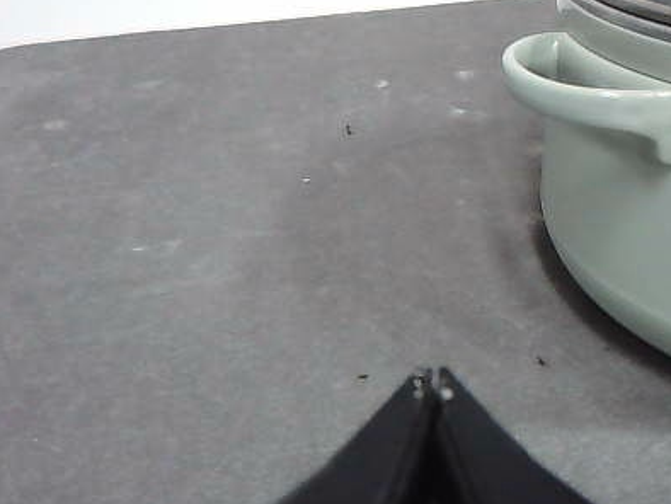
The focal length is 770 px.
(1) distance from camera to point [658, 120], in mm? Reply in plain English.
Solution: Looking through the camera, point [658, 120] is about 222 mm away.
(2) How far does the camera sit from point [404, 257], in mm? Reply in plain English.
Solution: From the viewpoint of this photo, point [404, 257] is 381 mm away.
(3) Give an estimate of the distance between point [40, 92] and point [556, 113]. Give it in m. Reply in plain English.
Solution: Point [40, 92] and point [556, 113] sit about 0.521 m from each other.
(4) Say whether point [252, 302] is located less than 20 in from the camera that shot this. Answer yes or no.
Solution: Yes
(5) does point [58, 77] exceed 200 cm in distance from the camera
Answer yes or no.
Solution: No
